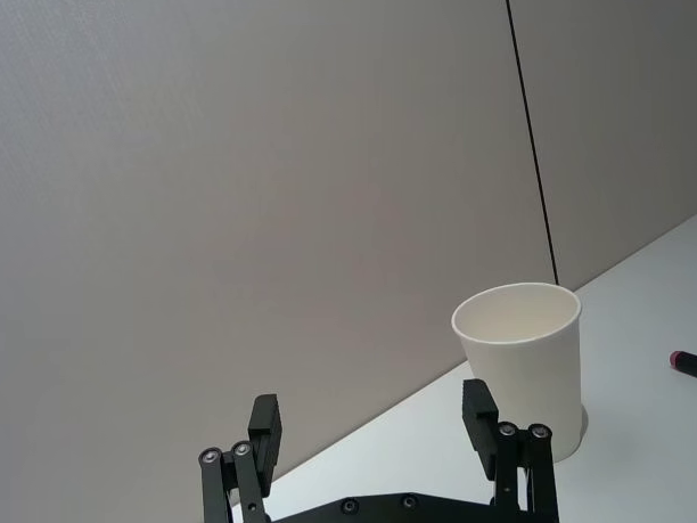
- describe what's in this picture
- A black two-finger gripper is in front of a white cup on a white surface, with a plain grey wall or panel behind it and a dark, red-tipped object at the right edge.
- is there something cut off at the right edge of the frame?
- Yes, a dark object with a reddish tip is partly cut off at the right edge.
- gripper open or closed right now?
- The gripper is open, with a wide gap between its two fingers.
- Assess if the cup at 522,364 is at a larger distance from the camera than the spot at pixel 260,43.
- no
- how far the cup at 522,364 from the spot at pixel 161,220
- 26 centimetres
